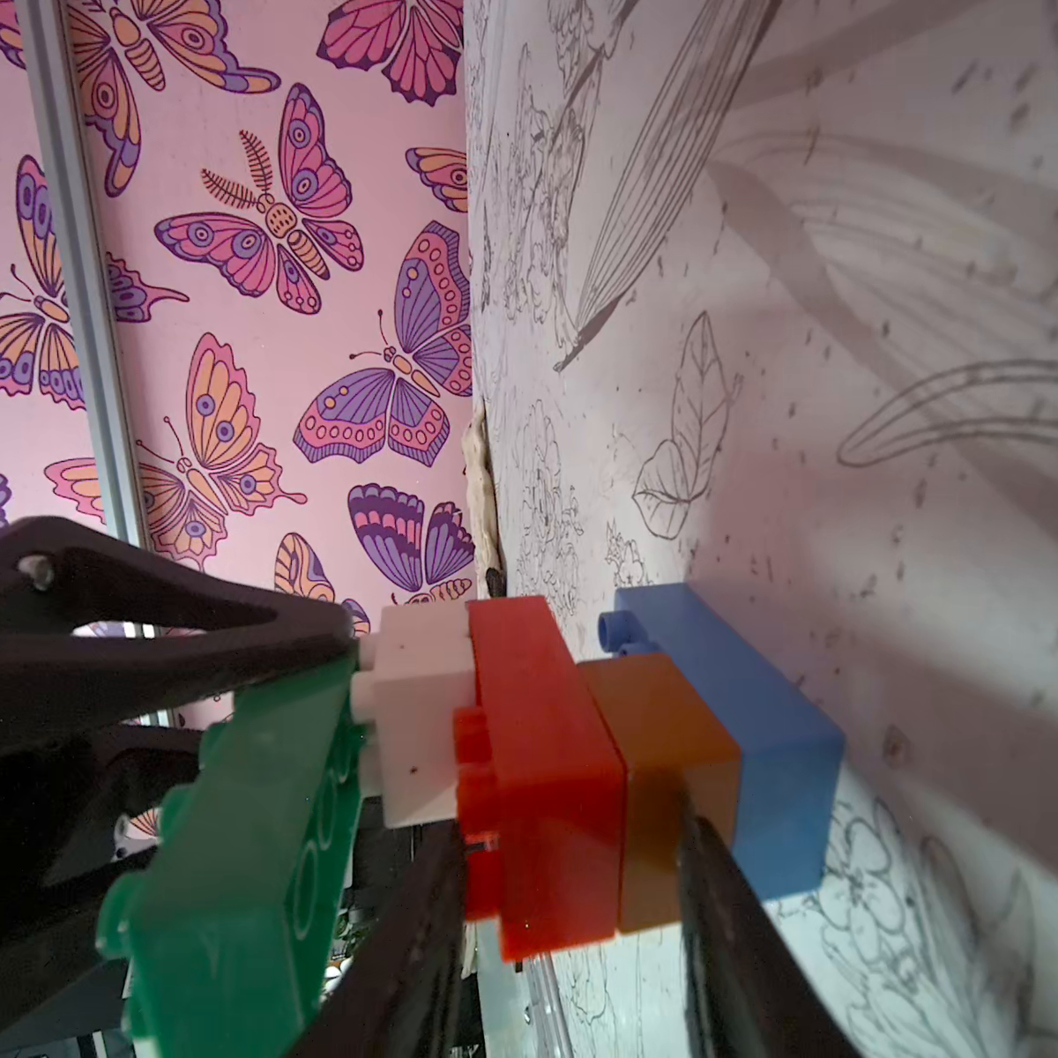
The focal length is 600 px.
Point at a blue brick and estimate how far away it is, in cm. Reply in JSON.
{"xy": [788, 740], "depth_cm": 9.9}
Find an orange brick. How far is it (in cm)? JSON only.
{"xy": [676, 747], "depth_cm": 9.7}
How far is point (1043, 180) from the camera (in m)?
0.065
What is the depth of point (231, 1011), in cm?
8.1
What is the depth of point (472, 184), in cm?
57.3
